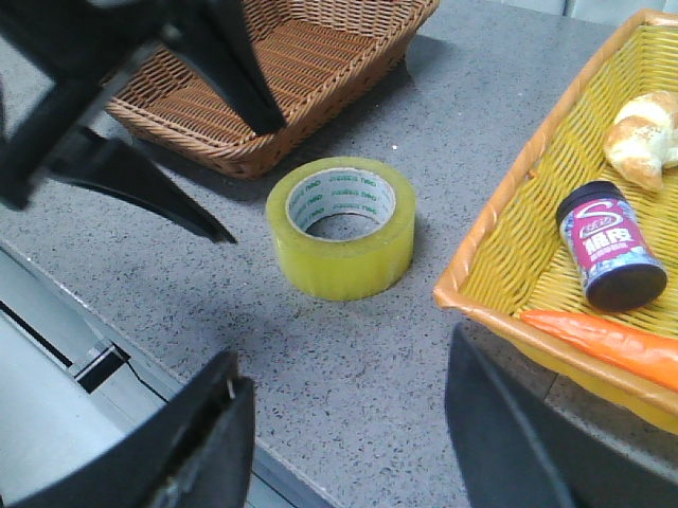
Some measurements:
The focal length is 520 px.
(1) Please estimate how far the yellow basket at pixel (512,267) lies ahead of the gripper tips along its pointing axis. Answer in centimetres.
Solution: Around 22 centimetres
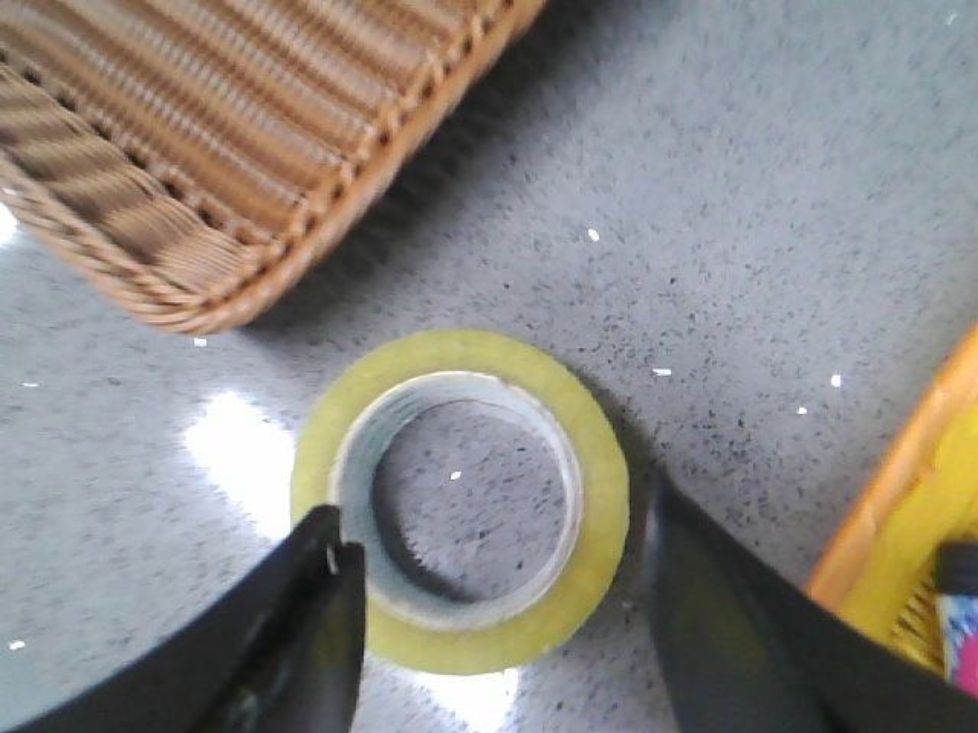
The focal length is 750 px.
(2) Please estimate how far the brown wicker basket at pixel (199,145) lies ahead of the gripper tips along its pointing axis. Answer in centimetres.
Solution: Around 22 centimetres
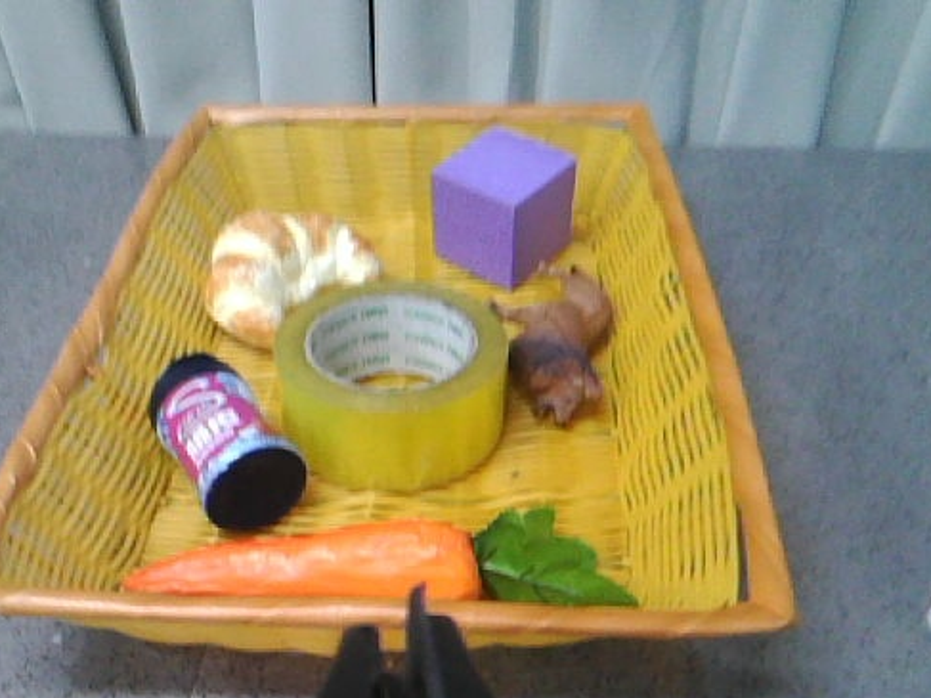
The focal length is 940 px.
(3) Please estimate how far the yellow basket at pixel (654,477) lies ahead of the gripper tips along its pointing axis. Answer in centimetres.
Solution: Around 28 centimetres
